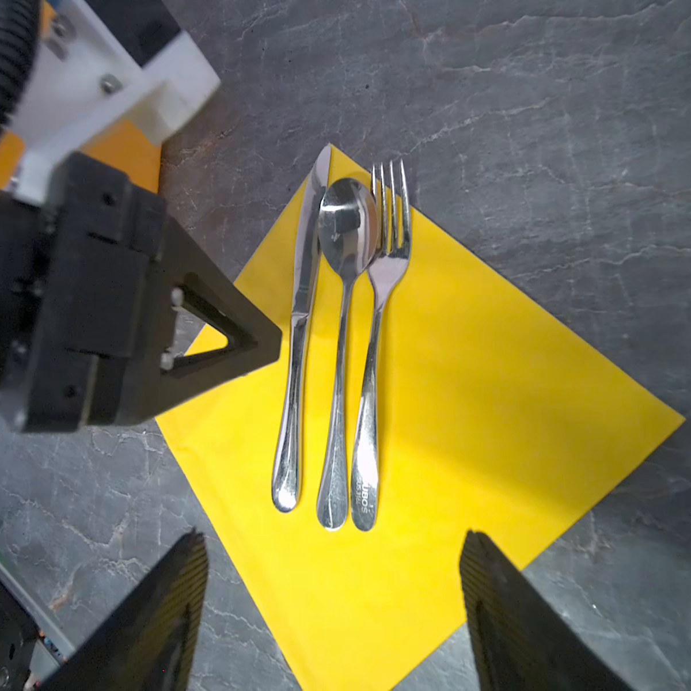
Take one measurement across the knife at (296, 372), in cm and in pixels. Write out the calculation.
True size ~ 18.4 cm
Endpoints: (283, 512), (316, 160)
Size in pixels = sqrt((316 - 283)**2 + (512 - 160)**2) = 354 px
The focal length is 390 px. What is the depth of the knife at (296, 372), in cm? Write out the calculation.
Distance from the camera = focal length * true size / size in pixels = 390 * 18.4 / 354 = 20.3 cm
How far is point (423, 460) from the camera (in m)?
0.18
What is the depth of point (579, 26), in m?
0.17
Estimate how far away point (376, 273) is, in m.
0.20
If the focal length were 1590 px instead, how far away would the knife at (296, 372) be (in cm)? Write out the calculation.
Distance from the camera = focal length * true size / size in pixels = 1590 * 18.4 / 354 = 82.6 cm
